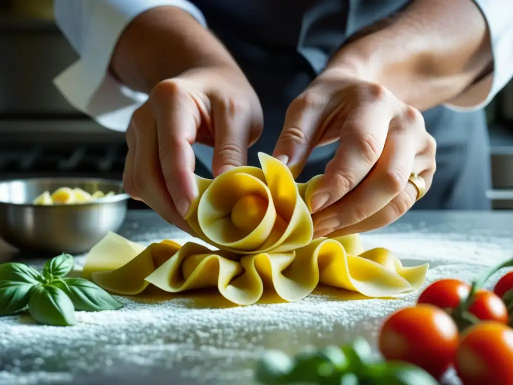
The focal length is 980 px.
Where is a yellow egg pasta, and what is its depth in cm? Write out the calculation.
Location: (252, 246)
Edges: (93, 248), (427, 263)
Size in the image = √((427 − 93)² + (263 − 248)²) = 334 px
Real size ≈ 22.0 cm
Distance from the camera = focal length × real size / size in the image = 980 × 22.0 / 334 = 64.6 cm
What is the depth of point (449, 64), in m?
0.832
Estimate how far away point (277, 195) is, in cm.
64.6
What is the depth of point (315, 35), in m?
0.918
